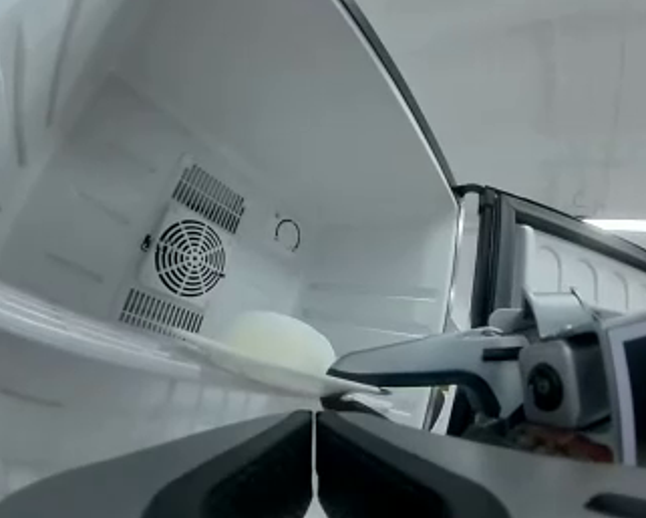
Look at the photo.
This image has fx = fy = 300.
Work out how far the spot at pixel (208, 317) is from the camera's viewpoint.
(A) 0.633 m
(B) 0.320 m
B

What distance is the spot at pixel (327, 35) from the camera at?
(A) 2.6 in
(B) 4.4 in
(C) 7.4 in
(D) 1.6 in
C

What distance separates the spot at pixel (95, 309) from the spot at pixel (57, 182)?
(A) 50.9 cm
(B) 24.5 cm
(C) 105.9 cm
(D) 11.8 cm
D

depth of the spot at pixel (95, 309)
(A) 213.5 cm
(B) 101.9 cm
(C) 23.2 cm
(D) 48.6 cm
C

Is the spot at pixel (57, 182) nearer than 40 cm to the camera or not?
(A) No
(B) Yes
B

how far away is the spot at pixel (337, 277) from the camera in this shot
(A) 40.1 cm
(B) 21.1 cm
A

